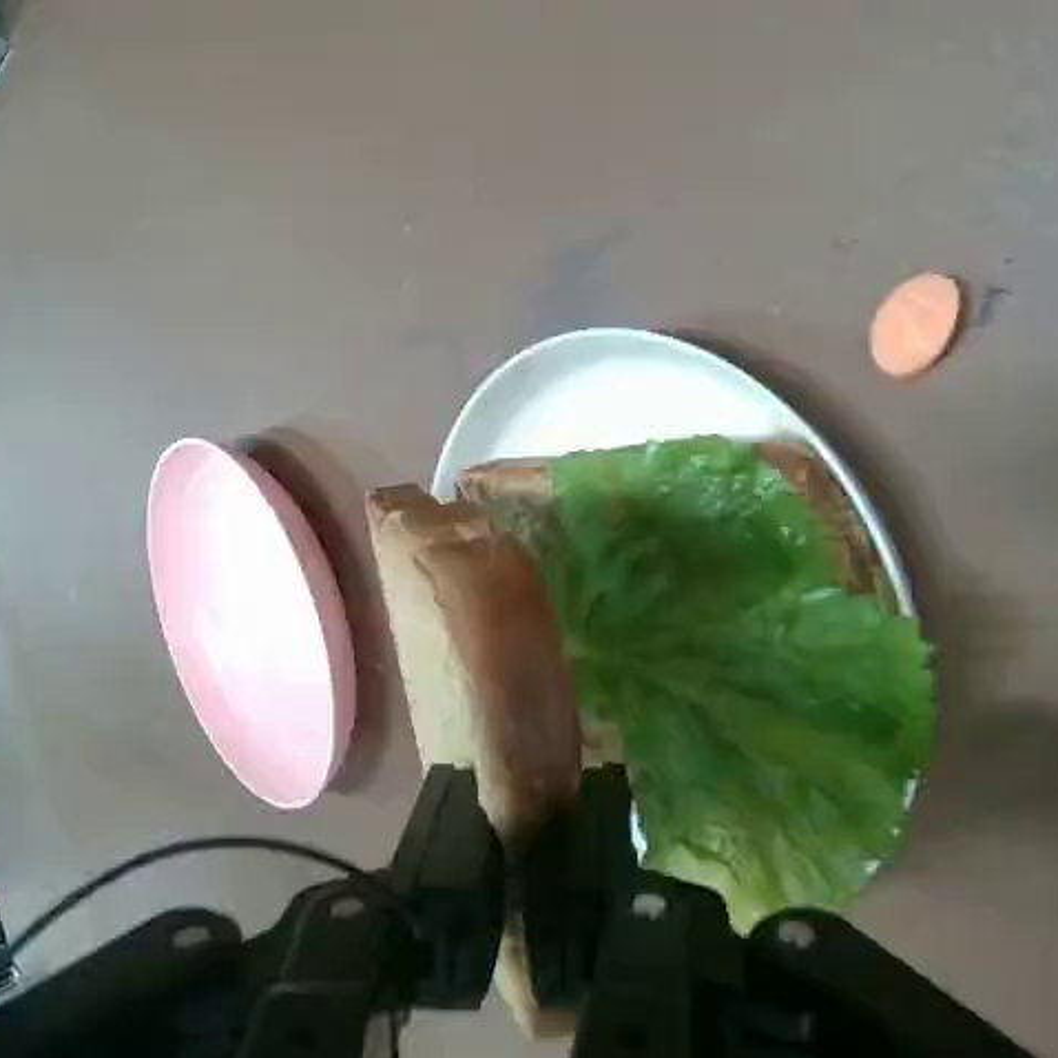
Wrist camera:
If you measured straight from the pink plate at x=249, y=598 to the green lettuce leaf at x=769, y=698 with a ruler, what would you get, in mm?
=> about 353 mm
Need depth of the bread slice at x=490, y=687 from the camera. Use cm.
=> about 12.6 cm
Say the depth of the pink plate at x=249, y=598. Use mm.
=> about 471 mm
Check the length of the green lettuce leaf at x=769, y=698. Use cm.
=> about 12.1 cm
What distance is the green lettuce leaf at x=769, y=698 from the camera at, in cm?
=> about 20.2 cm
